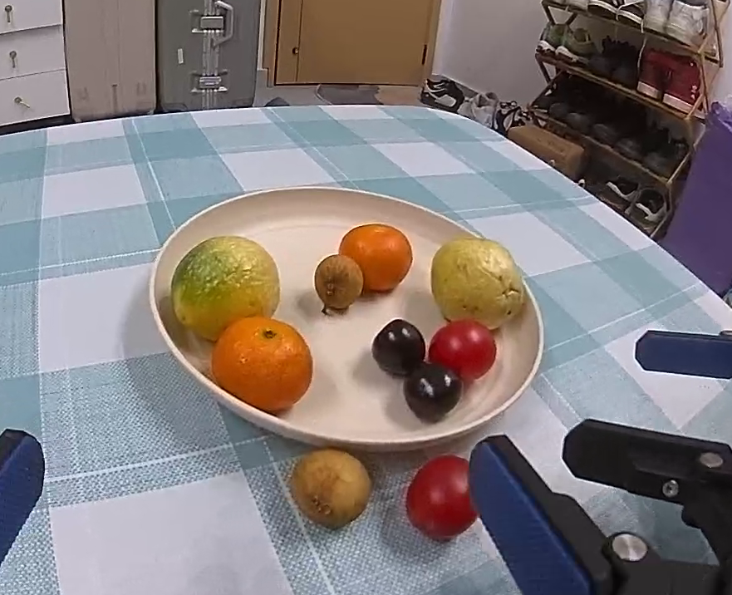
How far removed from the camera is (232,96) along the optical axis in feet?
5.56

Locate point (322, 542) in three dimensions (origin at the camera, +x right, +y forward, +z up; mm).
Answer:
(-14, 193, -100)

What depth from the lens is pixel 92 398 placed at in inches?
8.73

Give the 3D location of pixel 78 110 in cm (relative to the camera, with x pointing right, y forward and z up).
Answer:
(-95.3, 145.8, 64.8)

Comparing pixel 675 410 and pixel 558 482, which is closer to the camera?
pixel 558 482

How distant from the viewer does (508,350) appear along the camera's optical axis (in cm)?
29.1

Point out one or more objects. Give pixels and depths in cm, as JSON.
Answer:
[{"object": "round red tomato", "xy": [440, 496], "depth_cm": 19.2}, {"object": "small brown longan", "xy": [330, 486], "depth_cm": 18.6}]

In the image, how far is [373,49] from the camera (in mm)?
2433

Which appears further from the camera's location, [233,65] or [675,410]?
[233,65]

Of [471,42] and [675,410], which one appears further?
[471,42]

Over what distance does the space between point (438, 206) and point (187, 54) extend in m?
1.47

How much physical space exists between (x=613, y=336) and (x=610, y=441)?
20.5 centimetres

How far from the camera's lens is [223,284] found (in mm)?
235

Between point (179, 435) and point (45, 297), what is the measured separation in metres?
0.14

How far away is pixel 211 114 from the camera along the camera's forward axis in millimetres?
555

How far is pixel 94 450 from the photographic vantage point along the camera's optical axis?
19.9 centimetres

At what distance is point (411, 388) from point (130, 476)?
13.6 cm

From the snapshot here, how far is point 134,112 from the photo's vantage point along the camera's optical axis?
5.151ft
